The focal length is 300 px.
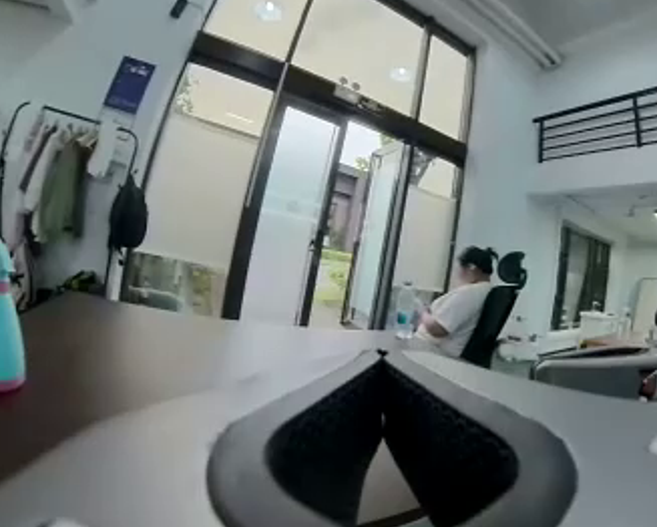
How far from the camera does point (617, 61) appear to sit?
2431mm

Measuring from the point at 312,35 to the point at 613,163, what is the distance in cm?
398.3

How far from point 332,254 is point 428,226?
121.5cm

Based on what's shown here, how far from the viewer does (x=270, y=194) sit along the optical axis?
284.1cm

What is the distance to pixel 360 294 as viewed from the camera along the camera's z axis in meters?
3.661

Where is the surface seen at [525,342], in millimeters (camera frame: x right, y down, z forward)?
(2641, 1198, 3667)

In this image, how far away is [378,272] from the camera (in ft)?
11.028

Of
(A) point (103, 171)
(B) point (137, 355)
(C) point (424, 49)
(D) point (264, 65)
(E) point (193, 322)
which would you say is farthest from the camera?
(C) point (424, 49)

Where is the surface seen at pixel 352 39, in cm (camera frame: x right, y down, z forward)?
(18.9, -252.3, 287.3)

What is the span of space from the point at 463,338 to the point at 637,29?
496.4 centimetres

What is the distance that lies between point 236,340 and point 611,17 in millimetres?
5879

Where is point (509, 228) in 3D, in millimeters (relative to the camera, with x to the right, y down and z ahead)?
(2468, -424, 3692)

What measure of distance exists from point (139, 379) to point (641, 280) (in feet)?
26.528

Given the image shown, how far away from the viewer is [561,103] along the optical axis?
10.965 feet

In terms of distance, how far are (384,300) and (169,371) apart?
2926 millimetres

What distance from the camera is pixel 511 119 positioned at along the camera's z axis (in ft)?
11.593

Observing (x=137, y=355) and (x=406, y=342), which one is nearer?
(x=137, y=355)

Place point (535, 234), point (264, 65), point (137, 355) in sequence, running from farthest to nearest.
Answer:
1. point (535, 234)
2. point (264, 65)
3. point (137, 355)

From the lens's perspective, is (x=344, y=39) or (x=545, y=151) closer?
(x=344, y=39)

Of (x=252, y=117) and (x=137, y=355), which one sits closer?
(x=137, y=355)

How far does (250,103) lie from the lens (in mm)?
2644

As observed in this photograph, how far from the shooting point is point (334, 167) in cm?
299.0

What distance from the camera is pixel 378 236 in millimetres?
3462
